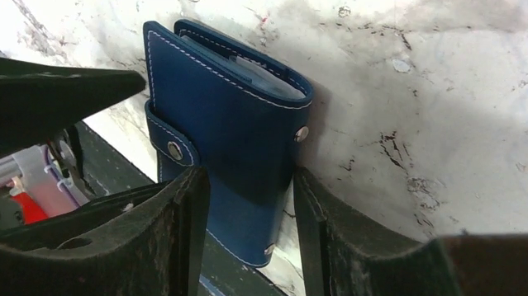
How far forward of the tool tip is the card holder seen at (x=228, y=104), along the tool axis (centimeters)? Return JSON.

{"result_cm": 0.9}

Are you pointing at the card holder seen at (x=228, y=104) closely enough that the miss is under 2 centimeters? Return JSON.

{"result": false}

